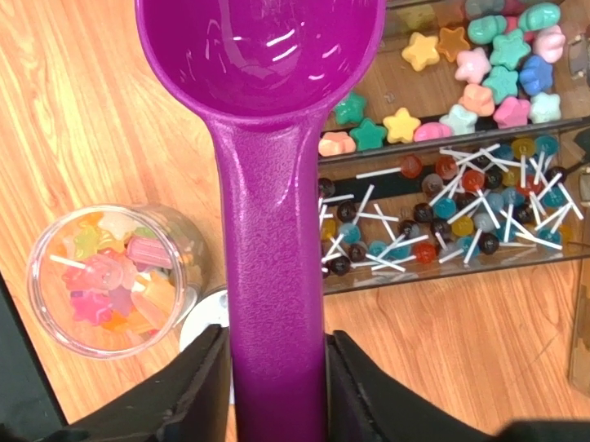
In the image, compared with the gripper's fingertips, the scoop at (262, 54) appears higher.
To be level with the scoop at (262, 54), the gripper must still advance 3.2 cm.
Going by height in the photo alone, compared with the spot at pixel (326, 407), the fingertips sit higher.
